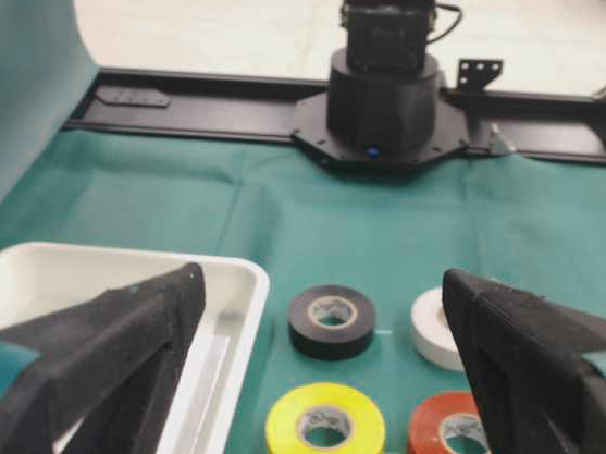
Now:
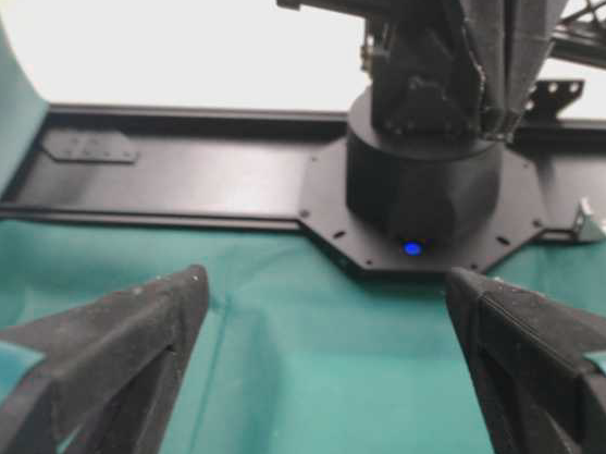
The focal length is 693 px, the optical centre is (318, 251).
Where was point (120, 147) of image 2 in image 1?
[156, 97]
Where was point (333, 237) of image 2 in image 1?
[317, 143]
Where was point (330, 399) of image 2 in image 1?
[313, 224]
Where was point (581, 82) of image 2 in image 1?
[501, 62]
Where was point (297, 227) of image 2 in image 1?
[290, 140]
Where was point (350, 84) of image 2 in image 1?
hidden
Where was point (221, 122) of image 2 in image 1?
[233, 83]
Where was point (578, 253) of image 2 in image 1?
[490, 162]
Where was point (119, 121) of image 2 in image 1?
[154, 82]
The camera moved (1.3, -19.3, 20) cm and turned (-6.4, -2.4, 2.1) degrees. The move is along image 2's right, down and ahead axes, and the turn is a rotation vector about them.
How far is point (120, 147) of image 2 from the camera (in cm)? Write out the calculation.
Same point in image 1: (156, 97)
Lens distortion: small
With the camera's turn undone = (156, 97) rotated by (6.4, 2.4, -2.1) degrees = (175, 21)
Disparity in y = 21 - 147 = -126 px
Pixels from centre = 21 - 251 = -230 px
Depth = (focal length × move down - pixels from centre × move ahead) / disparity = (693 × (-19.3) - (-230) × 20) / (-126) = (-13374.9 - (-4600)) / (-126) = -8774.9 / (-126) = 69.6 cm
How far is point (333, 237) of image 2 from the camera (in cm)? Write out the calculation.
Same point in image 1: (317, 143)
Lens distortion: small
With the camera's turn undone = (317, 143) rotated by (6.4, 2.4, -2.1) degrees = (341, 61)
Disparity in y = 61 - 237 = -176 px
Pixels from centre = 61 - 251 = -190 px
Depth = (focal length × move down - pixels from centre × move ahead) / disparity = (693 × (-19.3) - (-190) × 20) / (-176) = (-13374.9 - (-3800)) / (-176) = -9574.9 / (-176) = 54.4 cm
